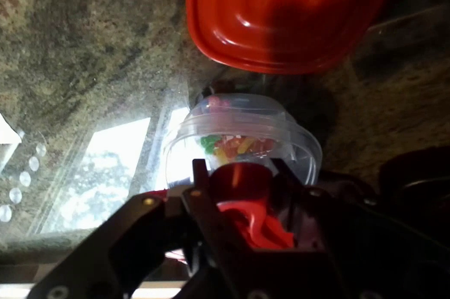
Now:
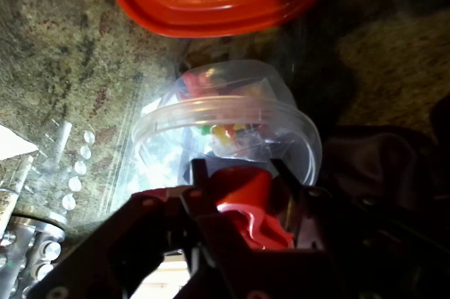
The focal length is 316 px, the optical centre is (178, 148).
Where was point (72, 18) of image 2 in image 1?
[133, 24]
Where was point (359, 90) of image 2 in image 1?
[337, 141]
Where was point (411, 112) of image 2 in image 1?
[366, 166]
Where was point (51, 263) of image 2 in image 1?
out of view
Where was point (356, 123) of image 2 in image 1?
[325, 169]
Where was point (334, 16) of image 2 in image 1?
[339, 78]
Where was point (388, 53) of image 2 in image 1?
[365, 115]
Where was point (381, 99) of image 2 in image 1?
[349, 151]
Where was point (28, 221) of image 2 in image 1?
out of view
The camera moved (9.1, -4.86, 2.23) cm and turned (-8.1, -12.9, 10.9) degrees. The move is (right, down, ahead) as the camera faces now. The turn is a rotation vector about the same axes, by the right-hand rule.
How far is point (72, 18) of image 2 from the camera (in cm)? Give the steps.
In image 1: (133, 24)
Lens distortion: small
Corrected for the turn = (133, 24) rotated by (8.1, 12.9, -10.9) degrees = (175, -24)
Shift in x = 175 - 72 = 103 px
Pixels from centre = 175 - 178 = -3 px
Depth = (focal length * move right - pixels from centre * move ahead) / shift = (316 * 9.1 - (-3) * 2.23) / 103 = (2875.6 - (-6.69)) / 103 = 2882.29 / 103 = 28.0 cm
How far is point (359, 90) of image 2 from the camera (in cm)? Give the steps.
In image 1: (337, 141)
Lens distortion: small
Corrected for the turn = (337, 141) rotated by (8.1, 12.9, -10.9) degrees = (434, 48)
Shift in x = 434 - 359 = 75 px
Pixels from centre = 434 - 178 = 256 px
Depth = (focal length * move right - pixels from centre * move ahead) / shift = (316 * 9.1 - 256 * 2.23) / 75 = (2875.6 - 570.88) / 75 = 2304.72 / 75 = 30.7 cm
